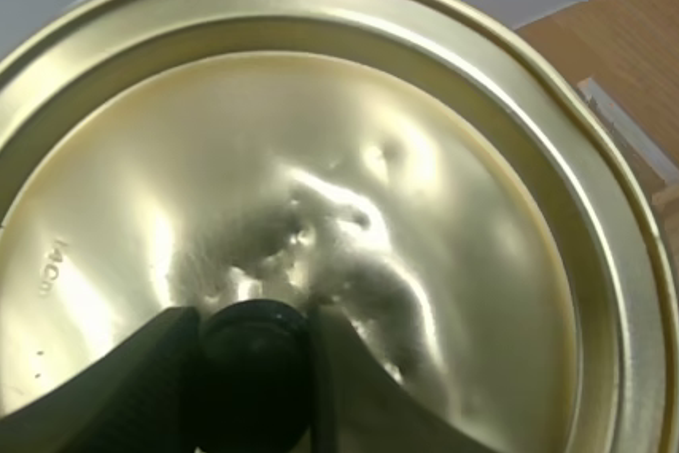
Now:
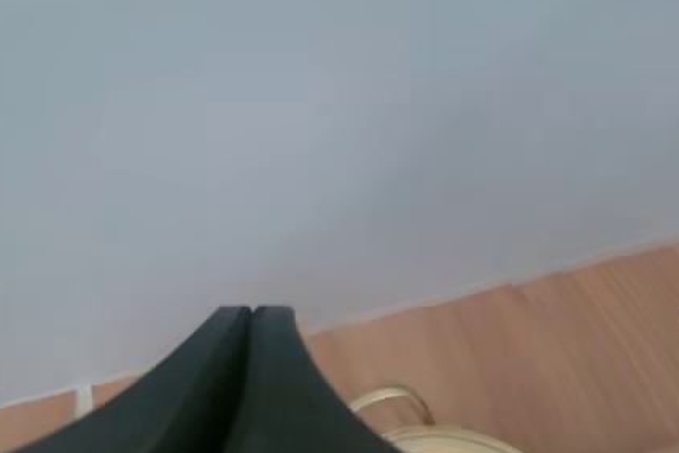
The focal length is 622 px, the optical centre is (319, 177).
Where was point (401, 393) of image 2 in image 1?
hidden
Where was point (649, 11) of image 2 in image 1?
out of view
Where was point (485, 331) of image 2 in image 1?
hidden
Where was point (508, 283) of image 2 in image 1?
hidden
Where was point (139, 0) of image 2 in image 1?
out of view
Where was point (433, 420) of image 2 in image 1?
hidden
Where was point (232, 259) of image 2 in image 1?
out of view
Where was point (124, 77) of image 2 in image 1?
out of view
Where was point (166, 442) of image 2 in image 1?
on the gripper
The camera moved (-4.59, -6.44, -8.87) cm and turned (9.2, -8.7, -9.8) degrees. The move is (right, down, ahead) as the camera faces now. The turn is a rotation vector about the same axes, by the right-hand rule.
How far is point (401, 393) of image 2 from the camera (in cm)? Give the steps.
Same point in image 1: hidden, so can't triangulate
Estimated depth ≈ 42.9 cm
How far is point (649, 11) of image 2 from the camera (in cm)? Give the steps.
Same point in image 1: out of view, so can't triangulate
Estimated depth ≈ 31.8 cm
